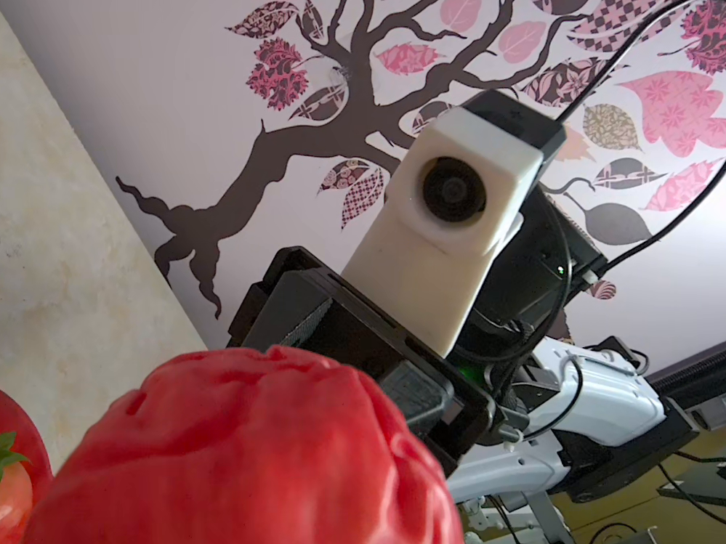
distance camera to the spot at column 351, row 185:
0.70 m
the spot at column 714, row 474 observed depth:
0.63 m
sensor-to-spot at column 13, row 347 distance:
0.32 m
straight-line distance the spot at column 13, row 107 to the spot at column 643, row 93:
0.75 m
